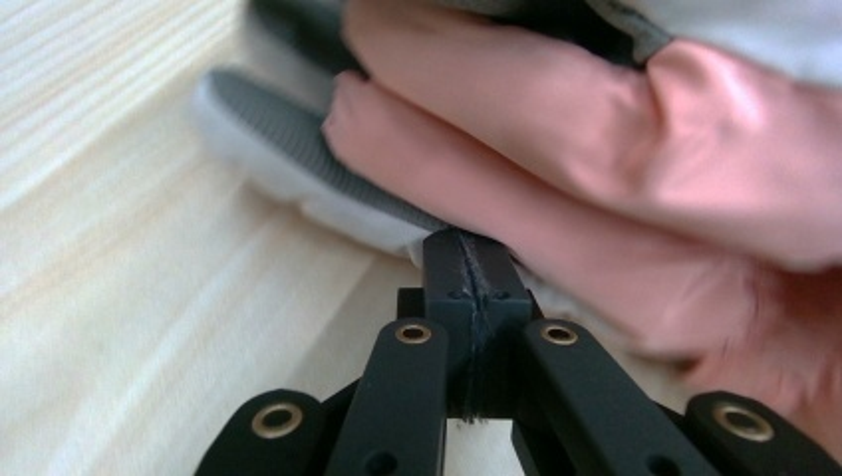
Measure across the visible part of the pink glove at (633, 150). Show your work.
Physical size ≈ 5.1 cm
Edge pixels: (565, 288), (687, 42)
Size in pixels = √((687 - 565)² + (288 - 42)²) = 275 px
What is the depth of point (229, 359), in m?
0.110
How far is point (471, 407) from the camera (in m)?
0.081
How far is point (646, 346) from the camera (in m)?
0.094
